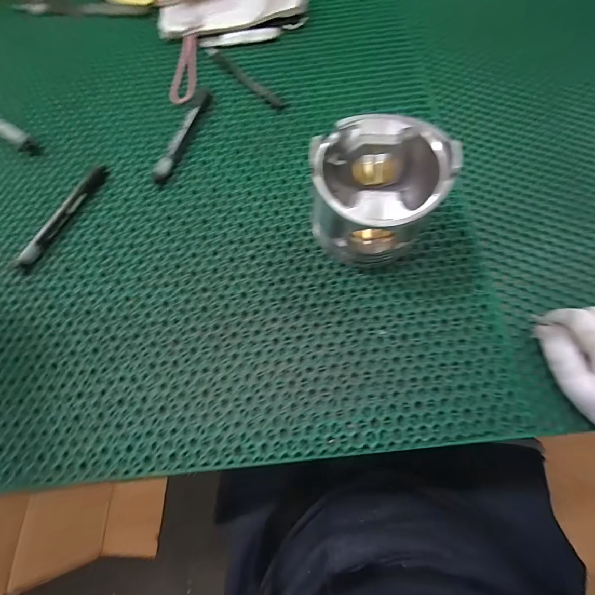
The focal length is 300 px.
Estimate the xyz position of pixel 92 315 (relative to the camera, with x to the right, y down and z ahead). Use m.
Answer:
(-0.212, 0.019, 0.311)

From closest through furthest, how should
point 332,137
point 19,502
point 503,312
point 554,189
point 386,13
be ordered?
point 332,137 < point 503,312 < point 554,189 < point 386,13 < point 19,502

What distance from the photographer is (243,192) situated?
349 mm

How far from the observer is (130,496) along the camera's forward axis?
2.871 ft

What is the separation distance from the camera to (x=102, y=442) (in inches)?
10.89

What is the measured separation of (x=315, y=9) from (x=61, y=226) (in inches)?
17.43

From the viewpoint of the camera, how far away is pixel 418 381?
0.920ft

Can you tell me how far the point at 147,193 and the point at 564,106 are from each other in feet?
1.702

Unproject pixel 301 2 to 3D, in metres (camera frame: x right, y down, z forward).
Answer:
(0.005, -0.390, 0.397)

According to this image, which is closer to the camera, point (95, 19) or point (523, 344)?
point (523, 344)

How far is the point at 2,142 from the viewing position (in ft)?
1.218

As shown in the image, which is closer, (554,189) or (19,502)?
(554,189)

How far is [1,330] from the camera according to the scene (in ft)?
1.010

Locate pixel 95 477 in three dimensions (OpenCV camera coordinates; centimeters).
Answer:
(-17.8, 15.9, 26.6)

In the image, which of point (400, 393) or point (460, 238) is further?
point (460, 238)

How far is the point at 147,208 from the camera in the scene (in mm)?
347

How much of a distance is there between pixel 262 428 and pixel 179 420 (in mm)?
79

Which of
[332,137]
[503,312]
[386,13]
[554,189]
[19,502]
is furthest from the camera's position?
[19,502]

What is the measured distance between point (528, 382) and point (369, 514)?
221 mm

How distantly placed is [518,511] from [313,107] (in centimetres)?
58.4

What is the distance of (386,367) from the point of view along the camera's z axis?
286 mm

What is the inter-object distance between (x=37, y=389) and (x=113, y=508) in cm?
78.7

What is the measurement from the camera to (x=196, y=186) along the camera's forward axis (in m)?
0.354
